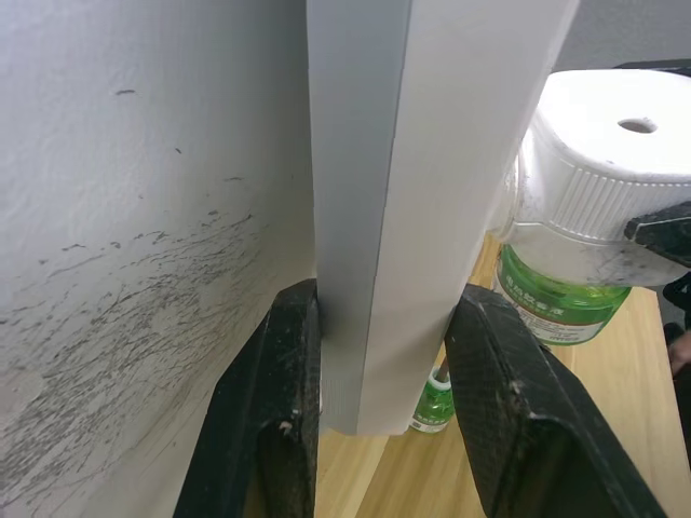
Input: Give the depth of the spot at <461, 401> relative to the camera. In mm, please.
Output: Relative to the camera, the spot at <461, 401> sits at a depth of 78 mm.
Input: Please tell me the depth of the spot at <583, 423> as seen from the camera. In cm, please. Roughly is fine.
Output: From the lens, the spot at <583, 423> is about 6 cm away.
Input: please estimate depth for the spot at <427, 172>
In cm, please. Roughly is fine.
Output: The z-distance from the camera to the spot at <427, 172> is 6 cm.
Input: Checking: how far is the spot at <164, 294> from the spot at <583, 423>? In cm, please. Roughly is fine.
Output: The actual distance between the spot at <164, 294> and the spot at <583, 423> is close to 8 cm.
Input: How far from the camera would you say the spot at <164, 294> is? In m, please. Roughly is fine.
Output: Relative to the camera, the spot at <164, 294> sits at a depth of 0.09 m.
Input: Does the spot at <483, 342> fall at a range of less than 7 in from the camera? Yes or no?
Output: Yes.
